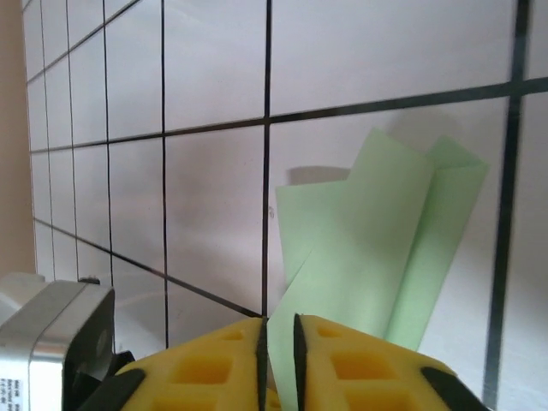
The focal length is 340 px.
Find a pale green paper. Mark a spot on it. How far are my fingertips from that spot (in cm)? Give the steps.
Where the fingertips would meet: pixel (281, 333), depth ≈ 9.3 cm
Pale green paper: pixel (347, 282), depth ≈ 13.5 cm
Forward = object depth - fingertip depth = 13.5 - 9.3 = 4.2 cm
Right of the fingertips ≈ 2.7 cm
Down from the fingertips ≈ -0.5 cm
Total distance = sqrt(forward^2 + right^2 + down^2) = sqrt(4.2^2 + 2.7^2 + (-0.5)^2) = 5.0 cm
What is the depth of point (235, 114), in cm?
17.9
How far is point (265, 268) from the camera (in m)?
0.170
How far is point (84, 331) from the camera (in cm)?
12.3
